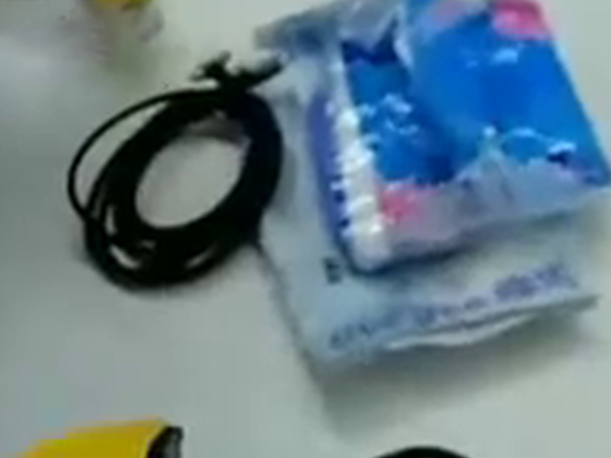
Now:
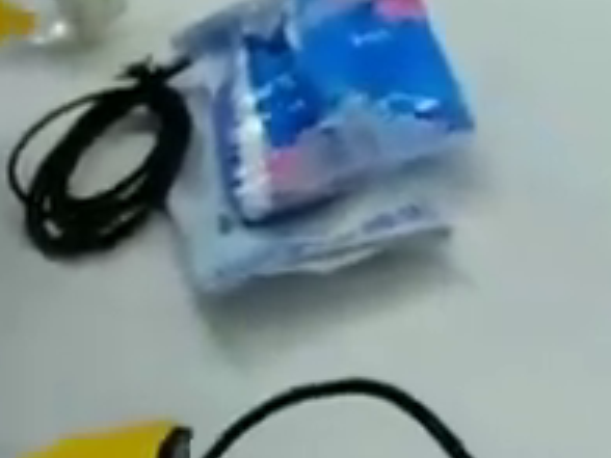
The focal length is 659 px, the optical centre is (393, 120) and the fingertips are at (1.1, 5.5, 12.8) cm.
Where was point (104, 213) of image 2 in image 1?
[185, 243]
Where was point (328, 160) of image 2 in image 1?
[460, 212]
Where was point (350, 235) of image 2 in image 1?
[483, 299]
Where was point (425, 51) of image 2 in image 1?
[552, 80]
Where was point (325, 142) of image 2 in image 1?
[460, 194]
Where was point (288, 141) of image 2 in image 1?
[405, 177]
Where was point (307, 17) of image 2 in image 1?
[419, 29]
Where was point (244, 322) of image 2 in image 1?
[359, 389]
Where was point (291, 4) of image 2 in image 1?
[400, 11]
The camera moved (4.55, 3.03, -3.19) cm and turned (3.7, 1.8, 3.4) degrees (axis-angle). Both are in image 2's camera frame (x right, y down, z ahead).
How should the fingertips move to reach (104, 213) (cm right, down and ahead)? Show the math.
Same point in image 1: (185, 243)
Lens distortion: significant, but it mostly cancels in the depth
Without the rotation = (185, 243) rotated by (-3.7, -1.8, -3.4) degrees = (168, 302)
Parallax in y = 302 - 213 = 89 px
Pixels from centre = 302 - 120 = 182 px
Depth = (focal length · move down - pixels from centre · move ahead) / parallax = (659 · 3.03 - 182 · (-3.19)) / 89 = (1996.77 - (-580.58)) / 89 = 2577.35 / 89 = 29.0 cm
Right of the camera ≈ -13.8 cm
Down from the camera ≈ 4.4 cm
Offset = (right, down, depth) - fingertips = (-13.8, 4.4, 29.0) - (1.1, 5.5, 12.8) = (-14.9, -1.1, 16.2) cm
Between the fingers? no
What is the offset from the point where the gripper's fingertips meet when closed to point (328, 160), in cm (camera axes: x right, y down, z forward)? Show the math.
Same point in image 1: (460, 212)
Lens distortion: small
Without the rotation = (460, 212) rotated by (-3.7, -1.8, -3.4) degrees = (446, 252)
Parallax in x = 446 - 328 = 118 px
Pixels from centre = 446 - 393 = 53 px
Depth = (focal length · move right - pixels from centre · move ahead) / parallax = (659 · 4.55 - 53 · (-3.19)) / 118 = (2998.45 - (-169.07)) / 118 = 3167.52 / 118 = 26.8 cm
Right of the camera = (x - centre x) · depth / focal length = (328 - 393) · 26.8 / 659 = -2.6 cm
Down from the camera = (y - centre y) · depth / focal length = (160 - 120) · 26.8 / 659 = 1.6 cm
Offset = (right, down, depth) - fingertips = (-2.6, 1.6, 26.8) - (1.1, 5.5, 12.8) = (-3.7, -3.9, 14.0) cm
Between the fingers? no
